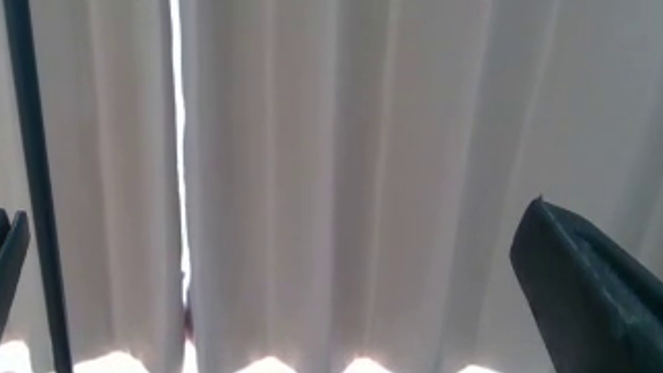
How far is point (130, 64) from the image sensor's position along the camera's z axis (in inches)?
34.90

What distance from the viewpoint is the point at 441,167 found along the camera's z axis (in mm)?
962

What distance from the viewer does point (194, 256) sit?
980 mm

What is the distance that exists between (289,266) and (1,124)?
0.467 m

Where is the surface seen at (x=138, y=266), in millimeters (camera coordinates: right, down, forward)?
(-301, 123, 1011)

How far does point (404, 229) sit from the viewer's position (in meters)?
1.003

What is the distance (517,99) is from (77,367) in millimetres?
773

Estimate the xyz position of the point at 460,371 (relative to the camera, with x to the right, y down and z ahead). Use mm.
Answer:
(206, 305, 1125)

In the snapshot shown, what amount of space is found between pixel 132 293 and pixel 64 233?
148 millimetres

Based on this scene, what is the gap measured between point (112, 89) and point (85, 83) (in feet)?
0.119

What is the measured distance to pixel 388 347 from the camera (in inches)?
42.96

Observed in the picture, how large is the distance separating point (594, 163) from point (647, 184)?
7.9 cm

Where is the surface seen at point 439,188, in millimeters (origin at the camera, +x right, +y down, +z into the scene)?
(144, 5, 976)

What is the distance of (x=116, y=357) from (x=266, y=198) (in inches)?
15.18

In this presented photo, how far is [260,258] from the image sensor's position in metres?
1.002

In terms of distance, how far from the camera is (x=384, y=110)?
3.027 feet

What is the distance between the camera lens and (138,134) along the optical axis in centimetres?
92.7

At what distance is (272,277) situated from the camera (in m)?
1.022
